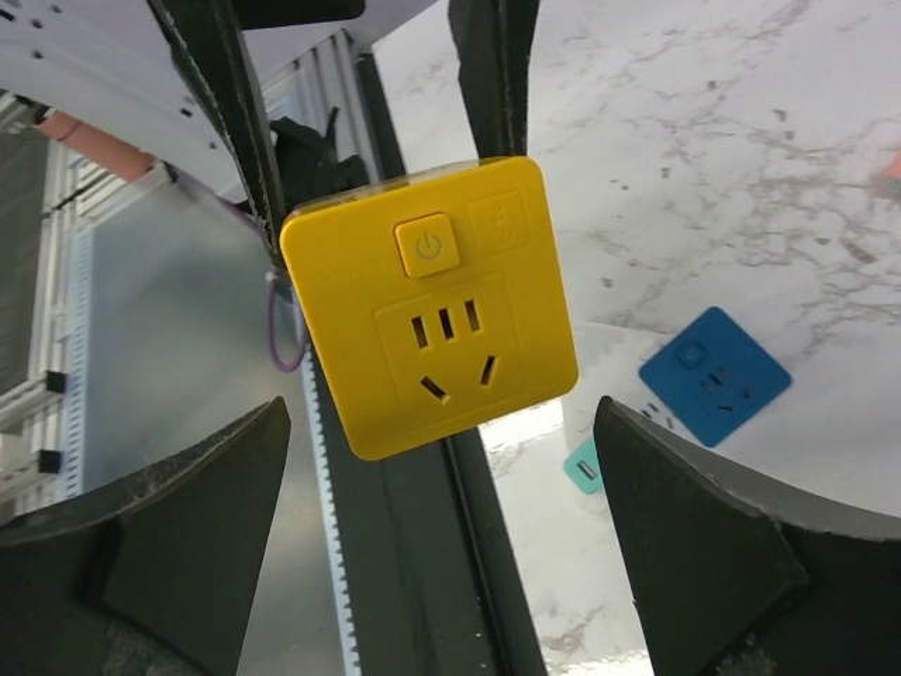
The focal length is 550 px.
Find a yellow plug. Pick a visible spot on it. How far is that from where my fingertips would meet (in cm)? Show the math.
Where the fingertips would meet: at (440, 416), depth ≈ 14.9 cm
Yellow plug: at (427, 273), depth ≈ 11.8 cm
Forward = object depth − fingertip depth = 11.8 − 14.9 = -3.1 cm
Right of the fingertips ≈ -0.3 cm
Down from the fingertips ≈ -3.5 cm
Straight-line distance = √(forward² + right² + down²) = √((-3.1)² + (-0.3)² + (-3.5)²) = 4.7 cm
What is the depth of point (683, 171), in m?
0.45
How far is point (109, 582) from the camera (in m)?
0.07
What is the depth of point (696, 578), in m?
0.09
